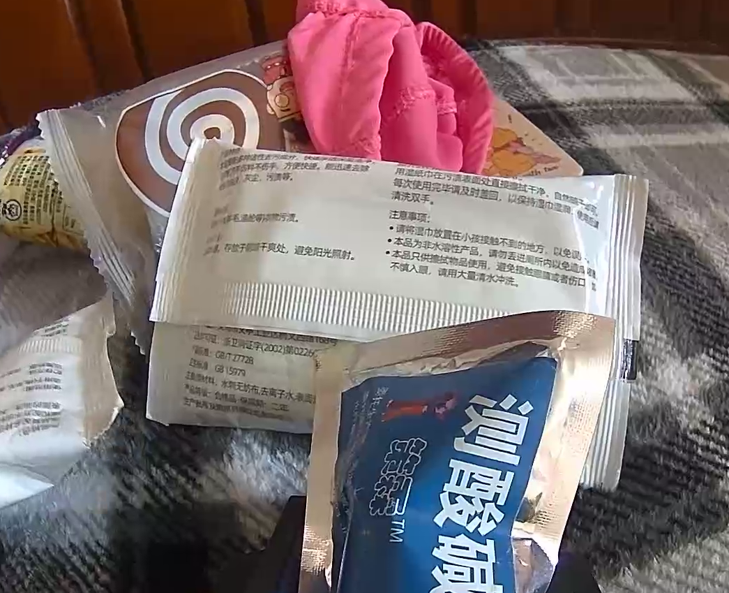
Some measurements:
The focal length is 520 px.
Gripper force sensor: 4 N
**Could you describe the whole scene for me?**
Several sealed packets, some white with printed Chinese text and one blue with shiny metallic edges, are piled on a plaid fabric. A crumpled bright pink item sits at the back of the pile. Behind everything is a dark reddish-brown surface that looks like wood.

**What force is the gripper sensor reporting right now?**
4 N

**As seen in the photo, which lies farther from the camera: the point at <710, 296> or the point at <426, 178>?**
The point at <710, 296>

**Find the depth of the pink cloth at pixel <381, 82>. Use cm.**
About 15.5 cm

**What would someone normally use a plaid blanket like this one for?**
A blanket like this is normally used to keep warm or to cover a bed or sofa.

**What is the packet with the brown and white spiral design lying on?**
It is lying on a grey, black and white plaid fabric.

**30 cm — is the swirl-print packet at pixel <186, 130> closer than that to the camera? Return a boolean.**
True

